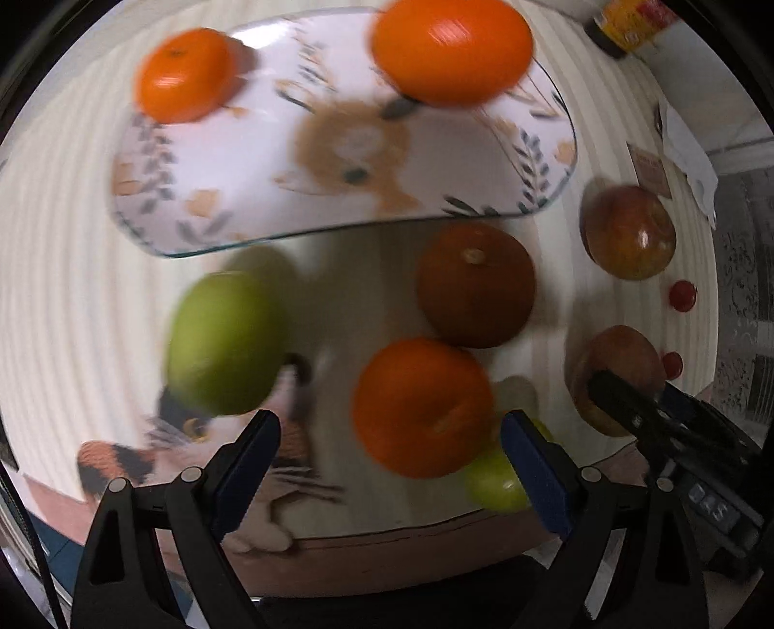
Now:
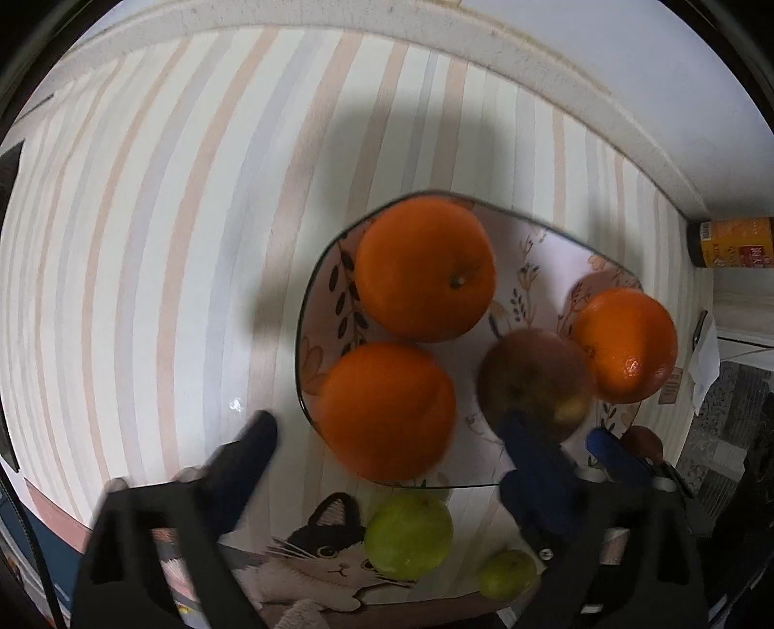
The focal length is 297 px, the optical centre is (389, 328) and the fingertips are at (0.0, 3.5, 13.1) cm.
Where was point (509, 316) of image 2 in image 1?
[302, 84]
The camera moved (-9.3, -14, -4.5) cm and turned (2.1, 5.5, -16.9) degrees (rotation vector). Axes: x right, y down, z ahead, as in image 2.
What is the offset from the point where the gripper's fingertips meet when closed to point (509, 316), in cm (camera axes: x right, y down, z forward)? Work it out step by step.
In image 1: (302, 84)
Lens distortion: too large to triangulate
Depth by eye ~ 16.9 cm
Right of the camera ~ 7.2 cm
Down from the camera ~ -0.7 cm
Offset = (right, down, depth) - fingertips = (7.2, -0.7, 16.9) - (0.0, 3.5, 13.1) = (7.2, -4.2, 3.8) cm
If I closed now, would that point be between the fingertips? no
